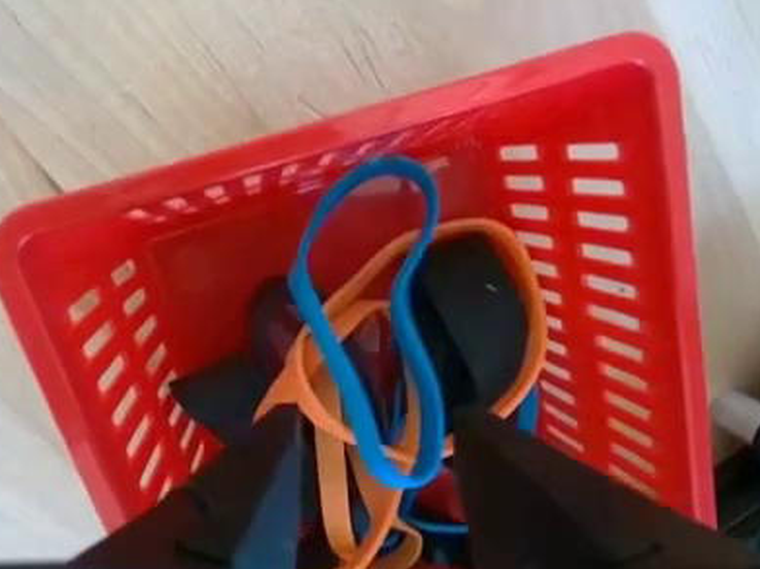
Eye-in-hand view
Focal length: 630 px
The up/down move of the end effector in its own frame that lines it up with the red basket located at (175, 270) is 1.4 cm up.
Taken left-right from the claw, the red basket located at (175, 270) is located 4.7 cm left.
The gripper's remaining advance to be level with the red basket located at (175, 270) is 5.2 cm.
